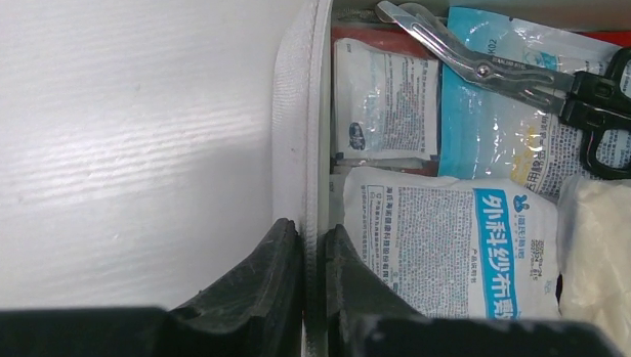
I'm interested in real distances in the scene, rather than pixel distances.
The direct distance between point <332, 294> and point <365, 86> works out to 110 mm.
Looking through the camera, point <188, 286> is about 206 mm away.
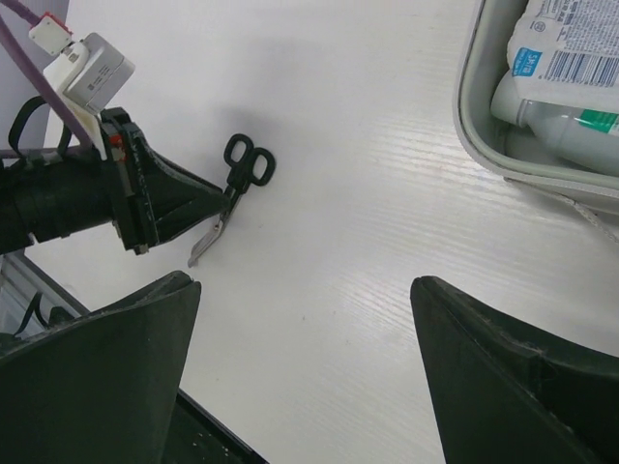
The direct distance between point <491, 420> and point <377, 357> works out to 232 mm.
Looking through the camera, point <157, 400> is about 112 mm away.
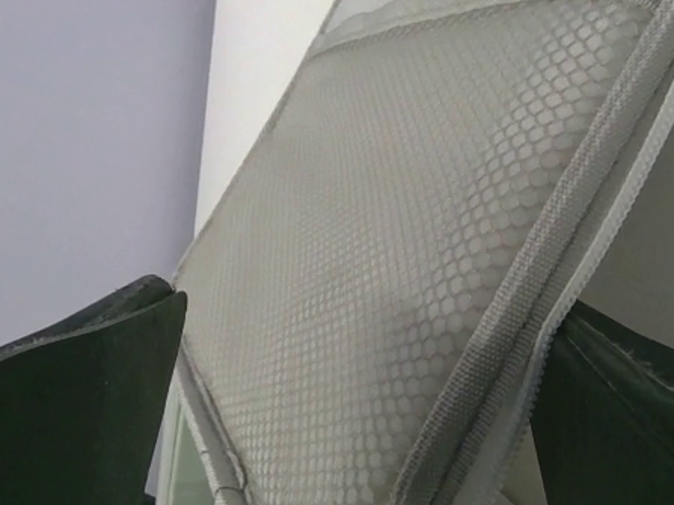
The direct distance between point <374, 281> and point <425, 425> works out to 46 mm.
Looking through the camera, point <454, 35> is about 186 mm away.
